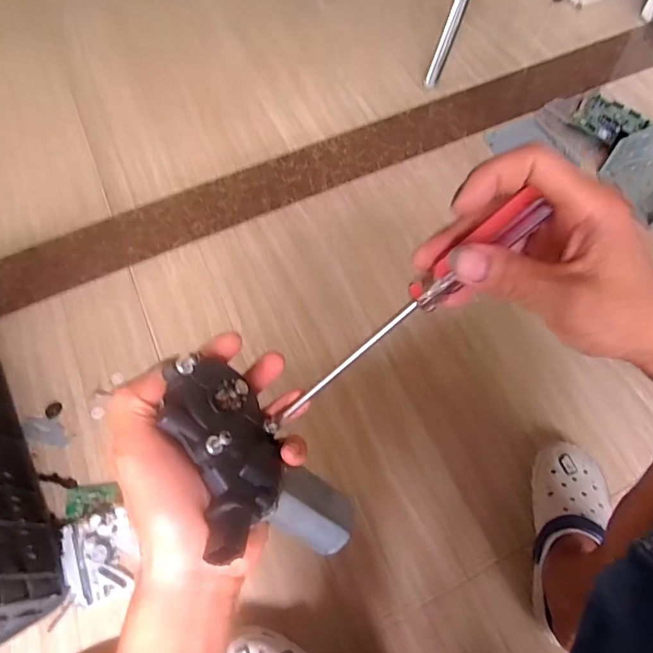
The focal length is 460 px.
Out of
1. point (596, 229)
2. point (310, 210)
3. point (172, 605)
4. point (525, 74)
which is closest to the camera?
point (596, 229)

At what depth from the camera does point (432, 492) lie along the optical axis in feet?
2.408

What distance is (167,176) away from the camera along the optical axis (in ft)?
3.511

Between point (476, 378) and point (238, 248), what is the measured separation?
530 mm

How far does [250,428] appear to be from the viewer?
0.284 metres

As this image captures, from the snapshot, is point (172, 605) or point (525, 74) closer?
point (172, 605)

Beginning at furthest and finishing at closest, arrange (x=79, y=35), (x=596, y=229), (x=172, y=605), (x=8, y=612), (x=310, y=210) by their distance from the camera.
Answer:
(x=79, y=35) → (x=310, y=210) → (x=8, y=612) → (x=172, y=605) → (x=596, y=229)

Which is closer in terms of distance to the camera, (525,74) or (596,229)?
(596,229)

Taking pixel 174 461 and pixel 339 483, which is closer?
pixel 174 461

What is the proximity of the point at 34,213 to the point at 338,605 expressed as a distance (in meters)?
0.984

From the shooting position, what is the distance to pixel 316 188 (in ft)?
3.387

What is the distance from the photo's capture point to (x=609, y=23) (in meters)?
1.090

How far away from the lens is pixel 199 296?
913mm

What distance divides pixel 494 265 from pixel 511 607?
2.078 ft

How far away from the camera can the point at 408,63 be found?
1143 mm

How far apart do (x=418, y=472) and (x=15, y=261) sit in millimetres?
903

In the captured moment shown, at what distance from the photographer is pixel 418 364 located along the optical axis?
0.814 meters

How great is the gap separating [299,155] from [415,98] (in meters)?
0.311

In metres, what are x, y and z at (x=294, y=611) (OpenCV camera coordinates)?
(-0.046, 0.420, 0.685)

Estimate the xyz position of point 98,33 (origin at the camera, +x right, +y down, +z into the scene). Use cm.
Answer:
(-57.5, -74.7, 125.0)

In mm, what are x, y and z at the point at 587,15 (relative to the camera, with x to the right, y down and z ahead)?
(653, -779, 1119)

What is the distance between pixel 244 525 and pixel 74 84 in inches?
51.16

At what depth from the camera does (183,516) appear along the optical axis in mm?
242
